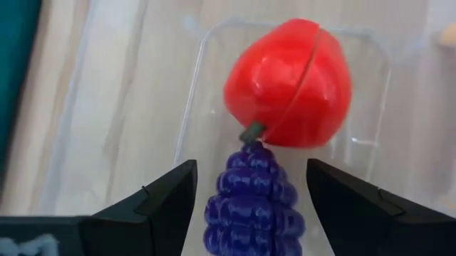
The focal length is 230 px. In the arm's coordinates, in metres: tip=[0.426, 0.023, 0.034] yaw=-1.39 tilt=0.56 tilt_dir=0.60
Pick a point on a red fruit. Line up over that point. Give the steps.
Red fruit: at (287, 89)
Spot straight below the gripper: (253, 168)
Error right in the picture ≈ 0.017 m
Error up in the picture ≈ 0.033 m
Picture right, in the arm's axes = (cos(yaw), sin(yaw)) = (cos(-1.39), sin(-1.39)) = (0.180, -0.984)
Picture up, in the arm's axes = (-sin(yaw), cos(yaw)) = (0.984, 0.180)
Move = error right · picture right + error up · picture up = 0.017 · (0.180, -0.984) + 0.033 · (0.984, 0.180) = (0.036, -0.011) m
Target = tip + move = (0.426, 0.023) + (0.036, -0.011) = (0.462, 0.012) m
Distance to move = √(0.036² + (-0.011)²) = 0.038 m
Lined up before the move (within 0.02 m)? 0.038 ≥ 0.02, so no
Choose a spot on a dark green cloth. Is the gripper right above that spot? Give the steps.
Dark green cloth: at (13, 57)
Spot straight below the gripper: (253, 168)
Error right in the picture ≈ -0.208 m
Error up in the picture ≈ 0.092 m
Picture right, in the arm's axes = (cos(yaw), sin(yaw)) = (cos(-1.39), sin(-1.39)) = (0.180, -0.984)
Picture up, in the arm's axes = (-sin(yaw), cos(yaw)) = (0.984, 0.180)
Move = error right · picture right + error up · picture up = -0.208 · (0.180, -0.984) + 0.092 · (0.984, 0.180) = (0.053, 0.221) m
Target = tip + move = (0.426, 0.023) + (0.053, 0.221) = (0.479, 0.244) m
Distance to move = √(0.053² + 0.221²) = 0.227 m
Lined up (within 0.02 m)? 0.227 ≥ 0.02, so no
